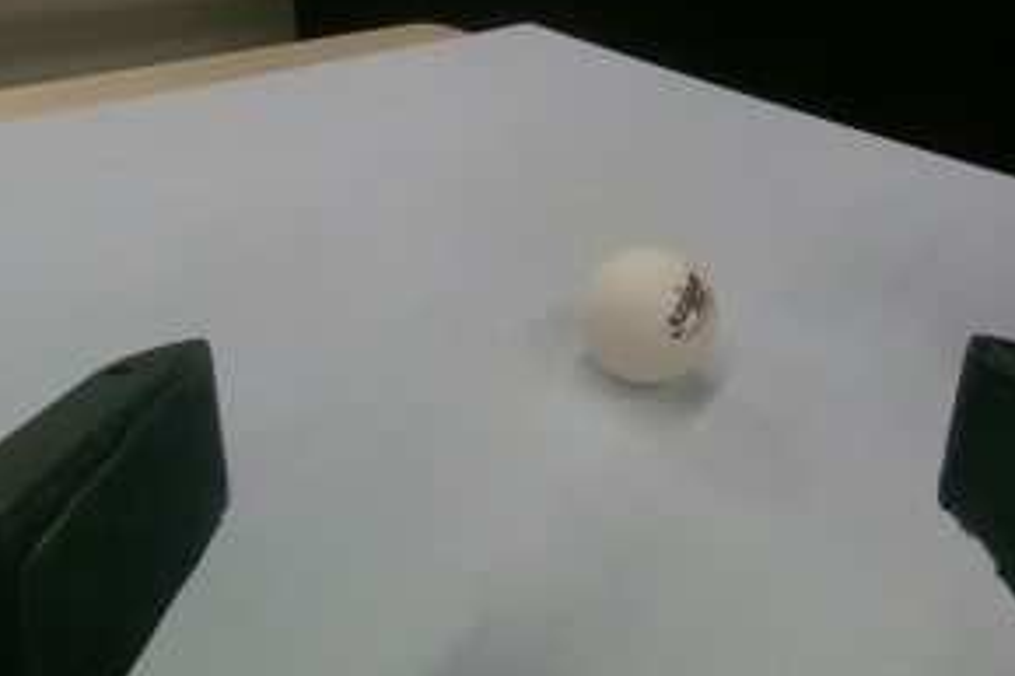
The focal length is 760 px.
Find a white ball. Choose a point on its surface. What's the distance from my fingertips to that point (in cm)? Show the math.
Where the fingertips would meet: pixel (569, 369), depth ≈ 11.4 cm
White ball: pixel (649, 309), depth ≈ 20.3 cm
Forward = object depth − fingertip depth = 20.3 − 11.4 = 8.9 cm
Right of the fingertips ≈ 2.9 cm
Down from the fingertips ≈ -1.0 cm
Total distance = √(forward² + right² + down²) = √(8.9² + 2.9² + (-1.0)²) = 9.4 cm
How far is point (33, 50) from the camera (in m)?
1.32
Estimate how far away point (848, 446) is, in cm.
21.5
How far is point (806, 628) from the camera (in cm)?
16.5
